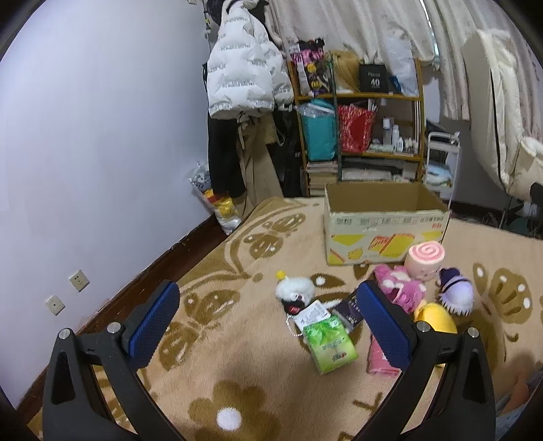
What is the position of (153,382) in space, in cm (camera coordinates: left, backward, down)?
(17.9, -21.6, 25.1)

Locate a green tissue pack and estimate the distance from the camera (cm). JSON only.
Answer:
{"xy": [330, 343], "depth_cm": 23.2}

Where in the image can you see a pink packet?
(379,356)

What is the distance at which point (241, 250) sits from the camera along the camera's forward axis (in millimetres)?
494

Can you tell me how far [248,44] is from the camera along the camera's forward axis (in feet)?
2.29

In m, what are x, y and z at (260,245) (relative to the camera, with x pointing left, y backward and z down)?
(0.018, -0.494, 0.057)

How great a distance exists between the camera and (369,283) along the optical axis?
98 millimetres

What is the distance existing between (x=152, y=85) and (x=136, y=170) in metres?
0.49

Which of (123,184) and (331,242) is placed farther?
(123,184)

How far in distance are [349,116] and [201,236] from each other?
115.8 centimetres

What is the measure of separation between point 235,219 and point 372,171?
877mm

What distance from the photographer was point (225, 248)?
512 millimetres

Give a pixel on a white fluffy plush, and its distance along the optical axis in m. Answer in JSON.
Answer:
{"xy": [294, 289], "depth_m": 0.304}

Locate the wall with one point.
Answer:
(85, 170)

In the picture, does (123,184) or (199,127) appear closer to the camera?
(123,184)

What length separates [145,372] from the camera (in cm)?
22.8

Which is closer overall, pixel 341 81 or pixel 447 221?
pixel 447 221

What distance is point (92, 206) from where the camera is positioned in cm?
73.7

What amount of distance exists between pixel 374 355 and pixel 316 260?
8.67 inches

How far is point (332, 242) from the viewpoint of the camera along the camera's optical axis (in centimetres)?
35.0

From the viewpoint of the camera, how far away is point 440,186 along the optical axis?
0.83 m
